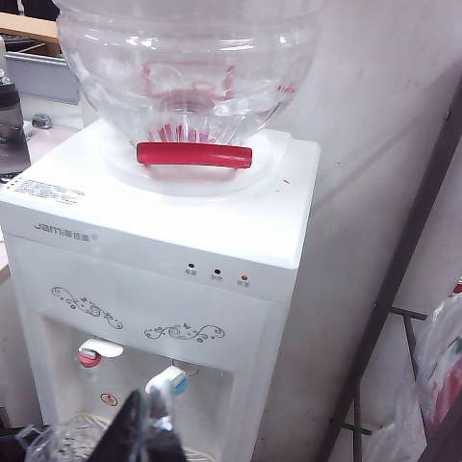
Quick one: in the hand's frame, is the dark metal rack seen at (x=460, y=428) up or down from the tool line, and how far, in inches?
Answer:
8.9 inches down
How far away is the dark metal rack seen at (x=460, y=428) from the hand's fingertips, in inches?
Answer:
13.7 inches
